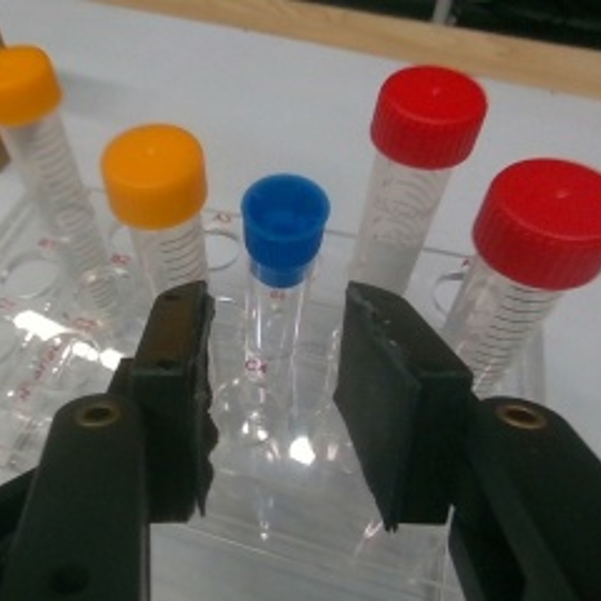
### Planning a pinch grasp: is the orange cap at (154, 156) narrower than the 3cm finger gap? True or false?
True

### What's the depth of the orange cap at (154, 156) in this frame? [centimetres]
About 10.7cm

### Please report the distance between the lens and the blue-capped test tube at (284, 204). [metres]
About 0.102m

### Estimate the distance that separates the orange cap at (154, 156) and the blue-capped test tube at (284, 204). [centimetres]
About 2.7cm

